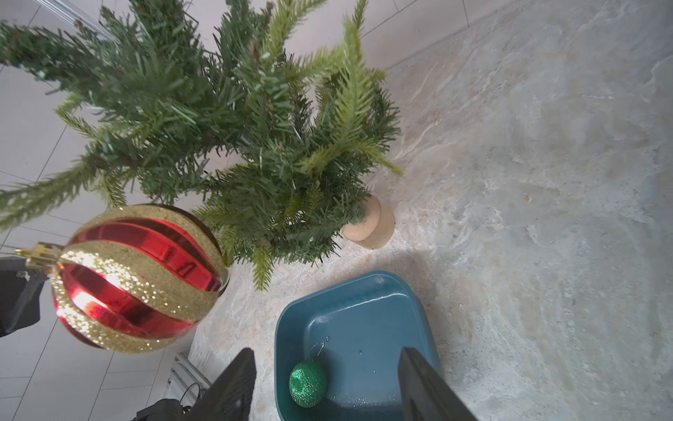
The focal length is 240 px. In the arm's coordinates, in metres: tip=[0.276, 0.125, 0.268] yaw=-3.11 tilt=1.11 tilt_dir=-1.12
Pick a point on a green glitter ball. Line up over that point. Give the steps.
Green glitter ball: pixel (307, 378)
Spot straight below the gripper: (472, 360)
Offset right in the image ≈ -0.220 m
Offset up in the image ≈ -0.023 m
Image right, in the arm's axes = (cos(yaw), sin(yaw)) = (cos(-3.11), sin(-3.11)) = (-1.000, -0.032)
Image up, in the arm's axes = (-sin(yaw), cos(yaw)) = (0.032, -1.000)
Move = offset right × image right + offset up × image up = -0.220 × (-1.000, -0.032) + (-0.023) × (0.032, -1.000) = (0.219, 0.030) m
Target = tip + move = (0.276, 0.125) + (0.219, 0.030) = (0.495, 0.155) m
Length of the move = √(0.219² + 0.030²) = 0.221 m
Already lined up (within 0.02 m)? 0.221 ≥ 0.02, so no
